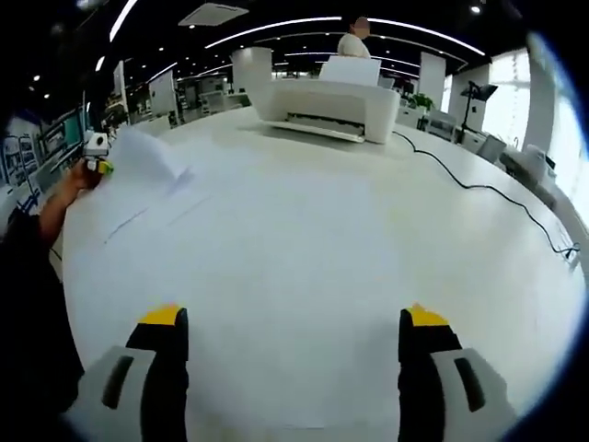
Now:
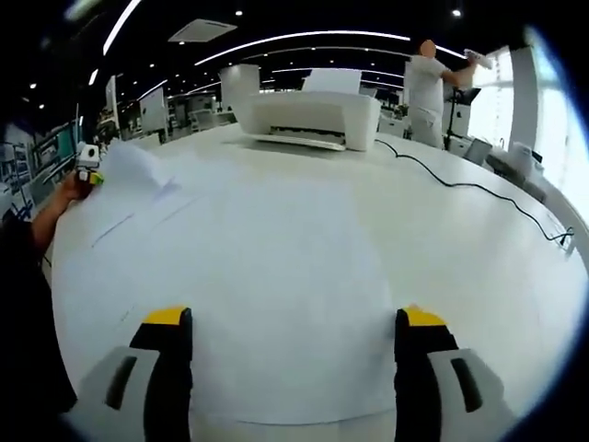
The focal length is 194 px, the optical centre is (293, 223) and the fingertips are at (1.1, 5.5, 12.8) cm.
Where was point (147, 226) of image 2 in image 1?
[161, 218]
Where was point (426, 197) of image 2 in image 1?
[442, 196]
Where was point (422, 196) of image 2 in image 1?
[438, 195]
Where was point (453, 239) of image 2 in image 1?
[466, 246]
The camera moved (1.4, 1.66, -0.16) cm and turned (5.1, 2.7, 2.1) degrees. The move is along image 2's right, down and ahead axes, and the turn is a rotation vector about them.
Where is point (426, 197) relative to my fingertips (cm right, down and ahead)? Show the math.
Same point in image 1: (442, 196)
Lens distortion: too large to triangulate
Depth ~ 25.8 cm
Right of the camera ~ 21.4 cm
Down from the camera ~ -4.2 cm
Offset = (right, down, depth) - fingertips = (21.4, -4.2, 25.8) - (1.1, 5.5, 12.8) = (20.3, -9.7, 13.0) cm
Would closing now pinch that exact spot? no
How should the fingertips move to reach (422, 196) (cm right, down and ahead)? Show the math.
Same point in image 1: (438, 195)
Lens distortion: too large to triangulate
Depth ~ 26.0 cm
Right of the camera ~ 20.7 cm
Down from the camera ~ -4.3 cm
Offset = (right, down, depth) - fingertips = (20.7, -4.3, 26.0) - (1.1, 5.5, 12.8) = (19.6, -9.8, 13.2) cm
Would closing now pinch that exact spot? no
